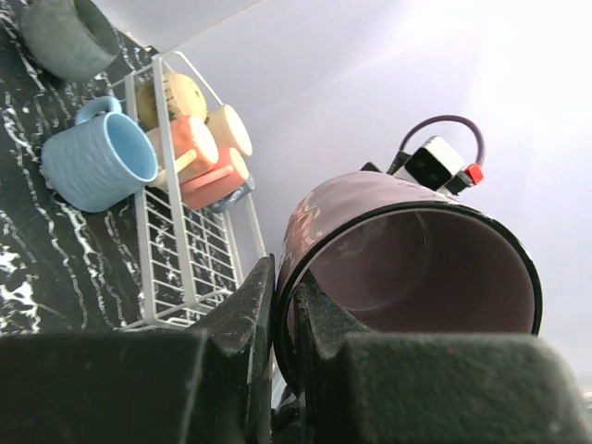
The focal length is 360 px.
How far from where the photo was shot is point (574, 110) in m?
0.672

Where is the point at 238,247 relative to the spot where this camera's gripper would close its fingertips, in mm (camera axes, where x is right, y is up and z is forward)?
(-103, -28, 598)

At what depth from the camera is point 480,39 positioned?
28.26 inches

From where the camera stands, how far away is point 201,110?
0.565 metres

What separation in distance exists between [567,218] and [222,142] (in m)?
0.649

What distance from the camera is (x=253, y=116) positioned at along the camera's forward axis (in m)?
0.830

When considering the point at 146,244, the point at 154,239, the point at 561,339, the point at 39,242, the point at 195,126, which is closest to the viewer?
the point at 39,242

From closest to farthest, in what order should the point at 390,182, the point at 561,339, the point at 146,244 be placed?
the point at 390,182 → the point at 146,244 → the point at 561,339

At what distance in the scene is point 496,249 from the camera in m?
0.128

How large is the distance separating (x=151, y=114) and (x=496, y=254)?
0.521 meters

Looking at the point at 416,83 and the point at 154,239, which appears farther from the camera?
the point at 416,83

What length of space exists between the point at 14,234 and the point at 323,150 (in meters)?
0.597

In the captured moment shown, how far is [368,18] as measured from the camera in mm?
776

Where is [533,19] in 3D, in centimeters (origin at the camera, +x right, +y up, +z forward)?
(47.2, 39.6, 69.4)

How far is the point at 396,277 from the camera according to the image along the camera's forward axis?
185mm

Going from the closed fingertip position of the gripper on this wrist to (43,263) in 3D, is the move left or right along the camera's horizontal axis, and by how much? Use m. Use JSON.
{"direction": "left", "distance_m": 0.240}

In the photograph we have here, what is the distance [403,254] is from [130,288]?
383mm

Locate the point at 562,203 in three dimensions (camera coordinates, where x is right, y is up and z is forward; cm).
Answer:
(51.4, 4.0, 67.4)

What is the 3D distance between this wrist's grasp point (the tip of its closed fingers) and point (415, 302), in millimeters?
72

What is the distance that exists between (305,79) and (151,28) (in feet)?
1.148

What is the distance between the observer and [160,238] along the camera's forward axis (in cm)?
56.9

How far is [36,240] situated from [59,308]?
71 millimetres

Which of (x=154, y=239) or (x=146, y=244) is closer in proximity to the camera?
(x=146, y=244)

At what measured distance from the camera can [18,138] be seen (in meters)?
0.382

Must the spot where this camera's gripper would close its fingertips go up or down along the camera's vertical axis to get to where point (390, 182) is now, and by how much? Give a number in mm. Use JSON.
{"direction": "up", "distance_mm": 36}

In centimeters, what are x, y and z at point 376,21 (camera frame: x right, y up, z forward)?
(18.8, 43.5, 77.2)

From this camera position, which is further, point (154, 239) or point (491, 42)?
point (491, 42)
